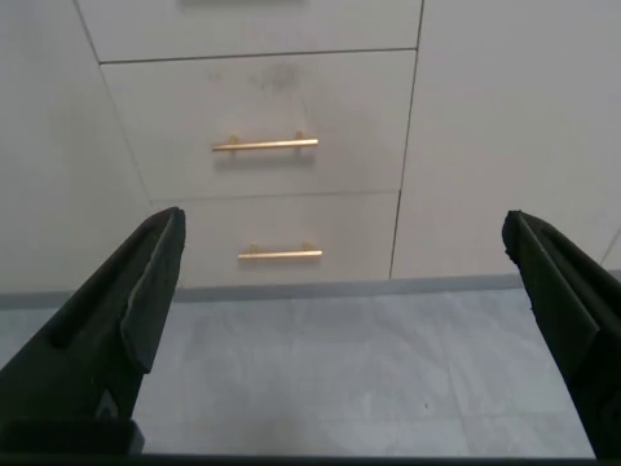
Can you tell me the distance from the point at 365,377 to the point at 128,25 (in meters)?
0.68

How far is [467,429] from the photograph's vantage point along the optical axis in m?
0.73

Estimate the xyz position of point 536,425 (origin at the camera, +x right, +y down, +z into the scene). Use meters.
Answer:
(0.392, 0.334, 0.721)

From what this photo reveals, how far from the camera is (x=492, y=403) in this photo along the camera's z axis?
75.0cm

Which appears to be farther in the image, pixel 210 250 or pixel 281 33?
pixel 210 250

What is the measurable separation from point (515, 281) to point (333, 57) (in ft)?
2.10

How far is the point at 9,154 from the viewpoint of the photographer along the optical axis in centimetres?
65.7

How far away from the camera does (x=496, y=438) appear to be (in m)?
0.71

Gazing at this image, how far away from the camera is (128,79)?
56.8 centimetres

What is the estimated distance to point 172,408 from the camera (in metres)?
0.80

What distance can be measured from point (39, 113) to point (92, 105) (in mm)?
81

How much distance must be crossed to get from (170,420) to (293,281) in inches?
13.80

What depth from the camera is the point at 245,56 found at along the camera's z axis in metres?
0.55

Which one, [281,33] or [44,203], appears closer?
[281,33]

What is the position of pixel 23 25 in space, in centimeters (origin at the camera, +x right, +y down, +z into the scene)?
(-35.1, -25.5, 51.7)

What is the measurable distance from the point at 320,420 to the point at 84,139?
0.61 metres

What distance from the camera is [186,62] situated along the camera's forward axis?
555 mm

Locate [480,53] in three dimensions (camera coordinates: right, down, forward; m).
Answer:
(0.232, -0.244, 0.567)

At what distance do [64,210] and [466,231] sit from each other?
2.413 ft

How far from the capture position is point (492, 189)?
2.408 feet

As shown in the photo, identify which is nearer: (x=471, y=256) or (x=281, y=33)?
(x=281, y=33)
